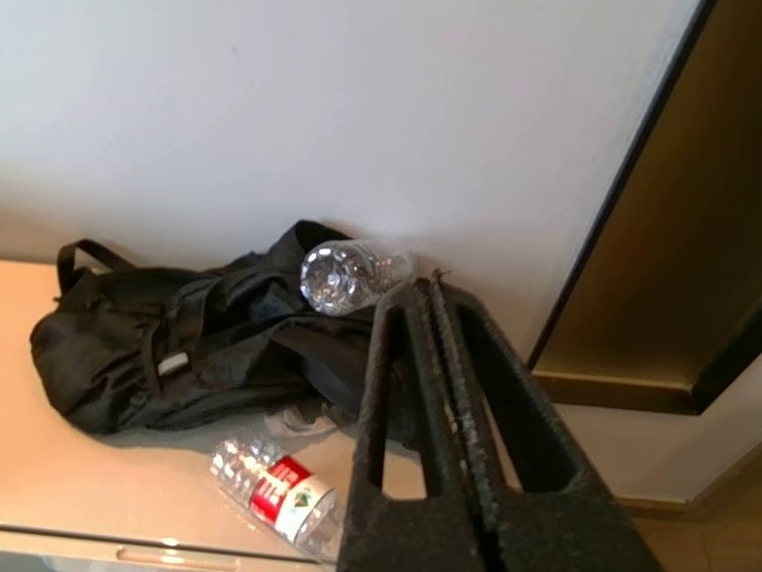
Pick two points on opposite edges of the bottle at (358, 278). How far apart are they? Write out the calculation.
Real size ≈ 6.6 cm
Endpoints: (358, 240), (358, 308)
Size in pixels = 308 - 240 = 68 px
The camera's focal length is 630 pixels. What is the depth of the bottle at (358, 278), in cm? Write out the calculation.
Distance from the camera = focal length × real size / size in pixels = 630 × 6.6 / 68 = 61.1 cm
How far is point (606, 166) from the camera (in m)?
0.645
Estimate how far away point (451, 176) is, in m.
0.674
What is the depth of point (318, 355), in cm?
60.6
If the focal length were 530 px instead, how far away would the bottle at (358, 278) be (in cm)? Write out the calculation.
Distance from the camera = focal length × real size / size in pixels = 530 × 6.6 / 68 = 51.4 cm
